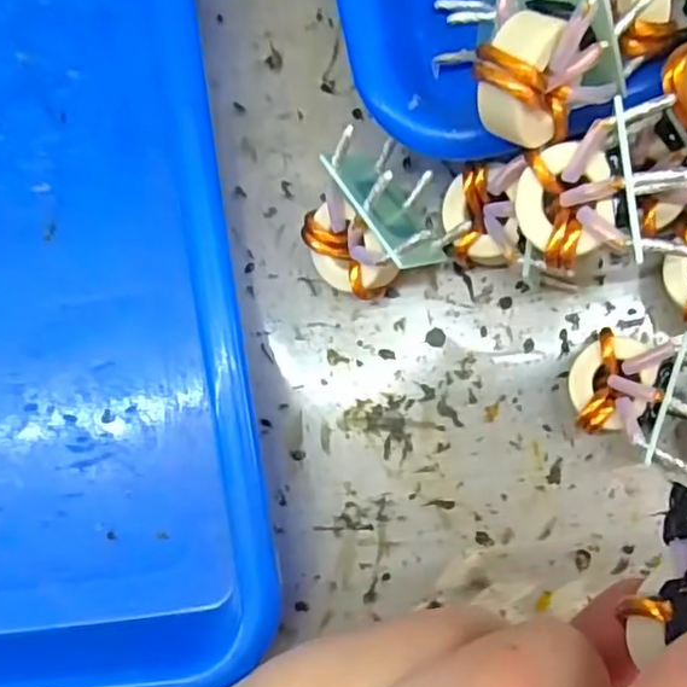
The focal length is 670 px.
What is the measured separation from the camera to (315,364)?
222mm

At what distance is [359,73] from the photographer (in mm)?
198

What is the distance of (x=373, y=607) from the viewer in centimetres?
21.2

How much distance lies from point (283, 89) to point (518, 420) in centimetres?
12.9

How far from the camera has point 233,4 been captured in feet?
0.78

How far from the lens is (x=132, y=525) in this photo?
0.22 m

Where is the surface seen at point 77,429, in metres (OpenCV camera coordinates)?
(-0.084, 0.029, 0.229)

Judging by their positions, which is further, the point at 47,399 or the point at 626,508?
the point at 47,399

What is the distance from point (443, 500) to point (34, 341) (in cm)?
14.2

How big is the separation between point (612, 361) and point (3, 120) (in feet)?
0.67

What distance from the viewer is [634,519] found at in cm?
20.1

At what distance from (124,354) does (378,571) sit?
0.11m

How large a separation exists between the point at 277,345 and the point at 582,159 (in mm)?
108

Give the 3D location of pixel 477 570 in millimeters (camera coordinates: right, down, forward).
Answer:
(43, 74, 208)

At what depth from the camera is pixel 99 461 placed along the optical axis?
0.23 meters

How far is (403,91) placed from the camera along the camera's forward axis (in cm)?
19.4

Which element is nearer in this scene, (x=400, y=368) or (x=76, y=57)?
(x=400, y=368)

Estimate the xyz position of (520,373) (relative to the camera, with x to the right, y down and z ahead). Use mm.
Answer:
(57, 10, 212)

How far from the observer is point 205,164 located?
20.2cm

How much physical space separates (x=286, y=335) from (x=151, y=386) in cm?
4.6

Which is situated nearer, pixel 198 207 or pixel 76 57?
pixel 198 207
